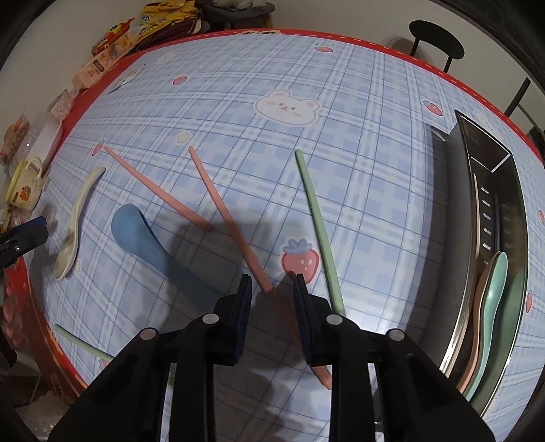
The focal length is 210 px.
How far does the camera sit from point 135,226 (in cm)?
14.2

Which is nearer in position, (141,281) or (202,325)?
(202,325)

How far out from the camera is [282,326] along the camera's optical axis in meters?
0.12

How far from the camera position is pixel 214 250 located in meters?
0.14

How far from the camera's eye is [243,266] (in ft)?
0.45

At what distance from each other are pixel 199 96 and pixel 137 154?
0.10m

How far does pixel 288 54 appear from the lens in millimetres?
227

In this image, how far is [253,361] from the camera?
0.381ft

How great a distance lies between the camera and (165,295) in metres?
0.14

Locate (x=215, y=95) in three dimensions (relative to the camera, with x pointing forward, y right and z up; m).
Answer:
(0.206, -0.065, 0.154)

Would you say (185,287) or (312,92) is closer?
(185,287)

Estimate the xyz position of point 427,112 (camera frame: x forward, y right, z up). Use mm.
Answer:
(168, 186, 134)

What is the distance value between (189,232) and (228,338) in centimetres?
10.4

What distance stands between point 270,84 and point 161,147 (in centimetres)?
14.0

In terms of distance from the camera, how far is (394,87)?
185 millimetres

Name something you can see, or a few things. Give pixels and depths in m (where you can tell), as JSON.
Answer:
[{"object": "green spoon", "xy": [494, 306]}, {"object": "pink chopstick", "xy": [235, 231], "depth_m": 0.146}, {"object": "yellow mug", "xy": [26, 189]}, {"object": "green chopstick", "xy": [318, 231], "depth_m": 0.137}, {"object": "metal tray", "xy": [511, 218]}, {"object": "blue spoon", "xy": [143, 241], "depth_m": 0.140}]

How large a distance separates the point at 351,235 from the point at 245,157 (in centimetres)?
10.5

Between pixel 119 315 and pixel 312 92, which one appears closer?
pixel 119 315
